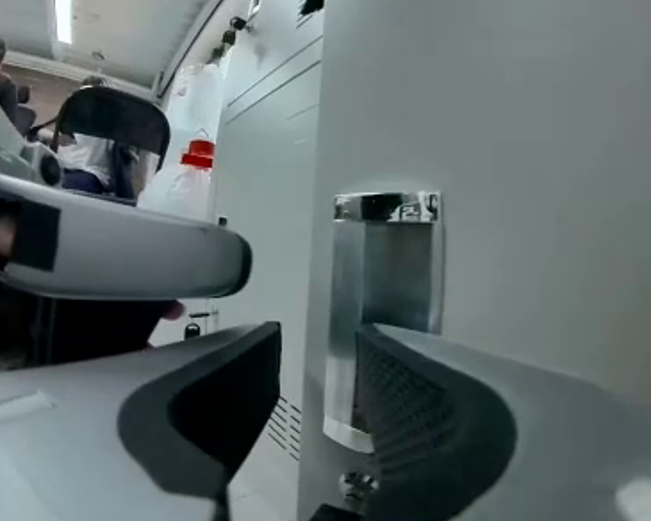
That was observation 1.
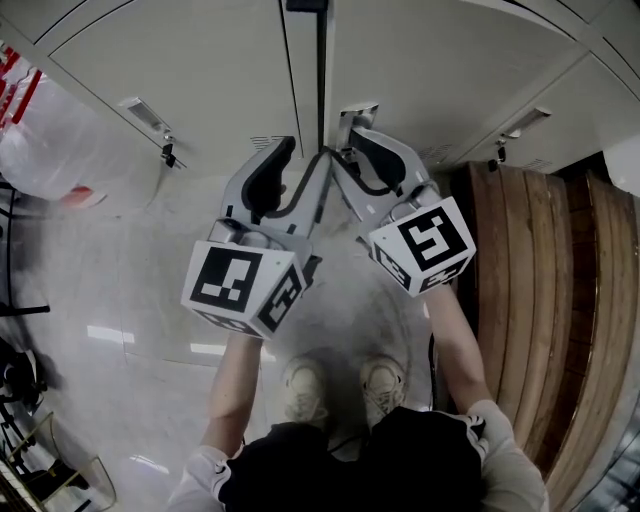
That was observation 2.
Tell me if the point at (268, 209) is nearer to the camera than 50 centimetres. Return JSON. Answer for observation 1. {"result": true}
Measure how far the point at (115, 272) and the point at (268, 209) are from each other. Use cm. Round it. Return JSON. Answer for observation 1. {"result_cm": 21}
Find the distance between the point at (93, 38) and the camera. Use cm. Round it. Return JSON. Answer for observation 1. {"result_cm": 180}
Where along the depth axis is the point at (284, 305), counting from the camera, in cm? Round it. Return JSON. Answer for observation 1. {"result_cm": 25}
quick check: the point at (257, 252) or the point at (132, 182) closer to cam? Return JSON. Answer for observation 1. {"result": "point at (257, 252)"}
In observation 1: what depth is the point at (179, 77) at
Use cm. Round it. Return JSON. {"result_cm": 125}
